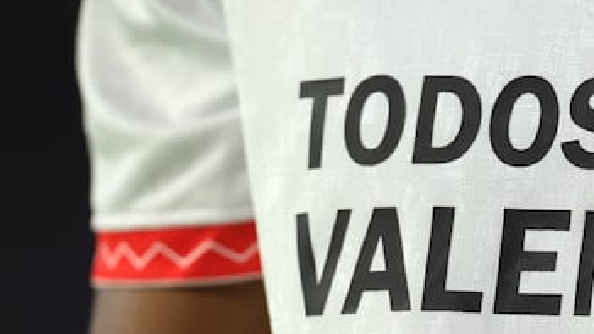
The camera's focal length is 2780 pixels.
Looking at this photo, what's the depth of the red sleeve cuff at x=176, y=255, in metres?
About 1.39 m.
